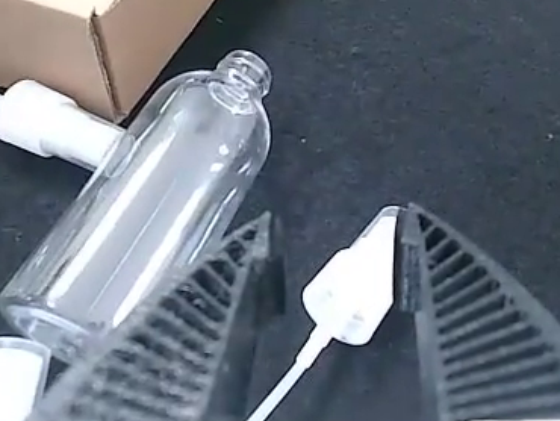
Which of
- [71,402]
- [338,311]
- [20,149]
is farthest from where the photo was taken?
[20,149]

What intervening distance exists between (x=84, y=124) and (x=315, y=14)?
0.105 m

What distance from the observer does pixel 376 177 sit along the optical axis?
0.754 feet

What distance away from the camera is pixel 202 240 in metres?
0.203

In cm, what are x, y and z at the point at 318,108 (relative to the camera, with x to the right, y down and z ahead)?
(1.4, -3.7, 24.7)

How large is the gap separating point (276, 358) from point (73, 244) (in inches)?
2.48

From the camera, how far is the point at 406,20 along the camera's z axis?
10.71 inches

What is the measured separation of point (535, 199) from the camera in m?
0.224

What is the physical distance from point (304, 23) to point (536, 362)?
0.664 ft

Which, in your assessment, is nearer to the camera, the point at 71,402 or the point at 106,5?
the point at 71,402

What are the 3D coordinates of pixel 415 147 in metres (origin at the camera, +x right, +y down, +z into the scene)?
(0.047, -0.022, 0.236)

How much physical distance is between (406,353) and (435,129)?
0.277ft

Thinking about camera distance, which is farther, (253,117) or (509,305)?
(253,117)

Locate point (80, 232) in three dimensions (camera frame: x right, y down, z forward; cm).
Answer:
(-5.0, 0.5, 18.1)

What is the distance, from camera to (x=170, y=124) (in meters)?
0.200

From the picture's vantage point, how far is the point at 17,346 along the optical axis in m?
0.190

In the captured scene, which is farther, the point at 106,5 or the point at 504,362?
the point at 106,5

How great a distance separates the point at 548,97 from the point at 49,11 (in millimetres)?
176

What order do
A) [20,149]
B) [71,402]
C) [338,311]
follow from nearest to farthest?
[71,402], [338,311], [20,149]

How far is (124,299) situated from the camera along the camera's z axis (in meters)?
0.181

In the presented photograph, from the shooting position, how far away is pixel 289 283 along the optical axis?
20.9cm

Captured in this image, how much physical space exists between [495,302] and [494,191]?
0.419ft

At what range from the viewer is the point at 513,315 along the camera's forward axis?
0.338 ft
